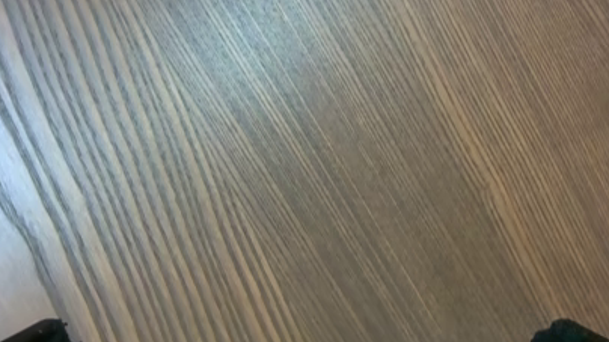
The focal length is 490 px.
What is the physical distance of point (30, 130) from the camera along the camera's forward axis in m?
0.265

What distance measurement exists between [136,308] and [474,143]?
0.205 metres

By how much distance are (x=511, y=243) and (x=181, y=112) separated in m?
0.196

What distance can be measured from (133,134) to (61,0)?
0.278ft

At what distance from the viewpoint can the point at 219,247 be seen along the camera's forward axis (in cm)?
26.5

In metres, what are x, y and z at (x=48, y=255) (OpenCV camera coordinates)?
(-0.137, 0.045, 0.262)

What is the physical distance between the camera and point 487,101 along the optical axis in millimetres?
274

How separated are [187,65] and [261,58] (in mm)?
41

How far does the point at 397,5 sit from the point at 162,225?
179mm

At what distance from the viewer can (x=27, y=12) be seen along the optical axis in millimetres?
269

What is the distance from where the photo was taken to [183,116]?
0.881 feet

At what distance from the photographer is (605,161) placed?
27.4 centimetres

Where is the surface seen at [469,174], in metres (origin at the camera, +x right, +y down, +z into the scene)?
(0.092, 0.002, 0.272)

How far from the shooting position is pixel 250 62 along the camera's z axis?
27.1 centimetres

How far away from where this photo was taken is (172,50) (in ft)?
0.887

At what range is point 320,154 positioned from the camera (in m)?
0.270

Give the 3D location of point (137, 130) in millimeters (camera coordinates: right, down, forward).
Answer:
(-90, -22, 267)

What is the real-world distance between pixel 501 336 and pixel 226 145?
184mm
